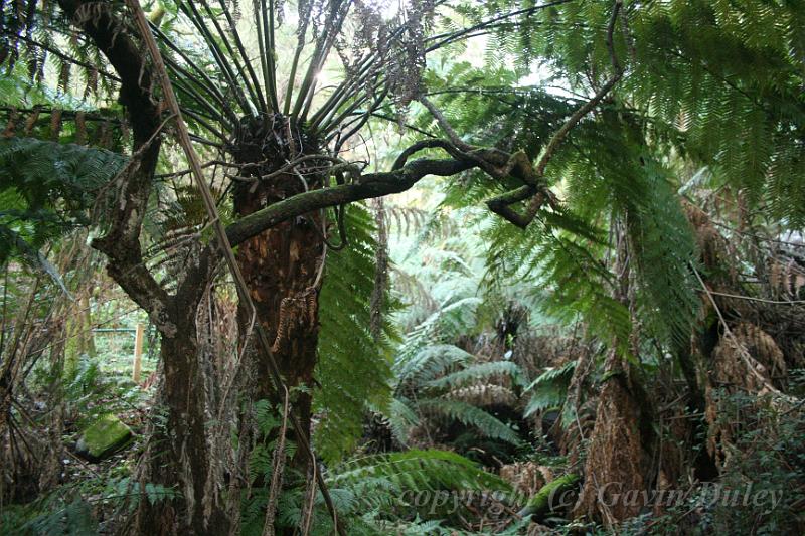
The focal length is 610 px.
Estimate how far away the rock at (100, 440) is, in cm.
352.0
